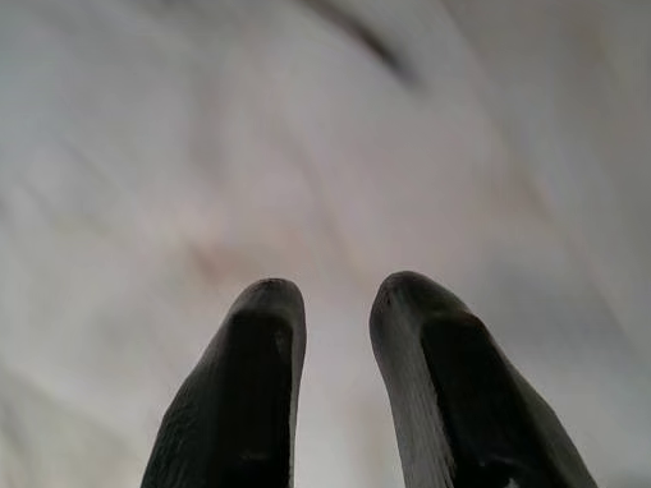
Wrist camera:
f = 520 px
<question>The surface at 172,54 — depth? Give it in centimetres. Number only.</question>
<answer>104.1</answer>
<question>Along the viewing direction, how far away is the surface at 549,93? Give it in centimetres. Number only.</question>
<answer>85.5</answer>
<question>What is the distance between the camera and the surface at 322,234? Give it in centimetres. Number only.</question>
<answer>82.1</answer>
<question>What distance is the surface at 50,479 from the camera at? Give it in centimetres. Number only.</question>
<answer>84.7</answer>
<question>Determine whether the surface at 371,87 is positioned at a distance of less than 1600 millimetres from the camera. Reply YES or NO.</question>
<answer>YES</answer>
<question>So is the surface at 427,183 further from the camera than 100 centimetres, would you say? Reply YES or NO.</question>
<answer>NO</answer>
